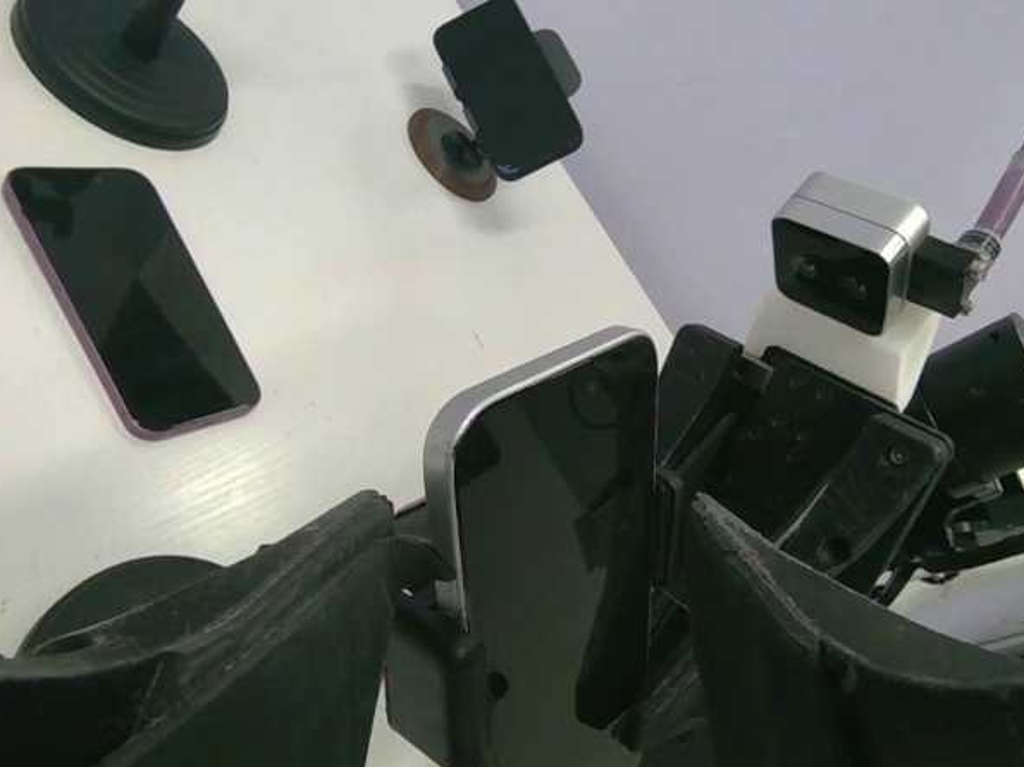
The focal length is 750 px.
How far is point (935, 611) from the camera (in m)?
0.81
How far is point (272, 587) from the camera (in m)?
0.09
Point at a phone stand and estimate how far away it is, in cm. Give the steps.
Location: (124, 64)
Edge pixels: (35, 74), (222, 74)
Size in pixels = 222 - 35 = 187 px
True size ≈ 10.6 cm
Depth = focal length × true size / size in pixels = 750 × 10.6 / 187 = 42.5 cm
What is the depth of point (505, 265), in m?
0.64
